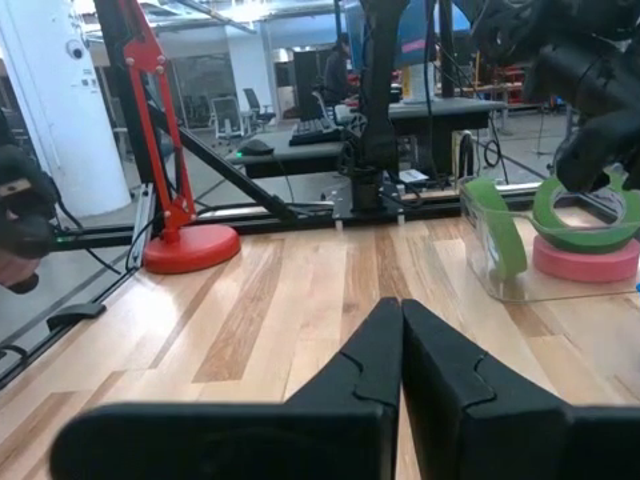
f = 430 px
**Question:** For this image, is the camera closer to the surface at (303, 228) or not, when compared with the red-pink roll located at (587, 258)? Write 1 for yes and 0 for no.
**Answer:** 0

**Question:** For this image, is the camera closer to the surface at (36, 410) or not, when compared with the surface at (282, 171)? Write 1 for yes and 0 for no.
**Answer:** 1

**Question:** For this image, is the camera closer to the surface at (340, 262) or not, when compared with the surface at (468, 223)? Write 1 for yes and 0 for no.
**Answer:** 0

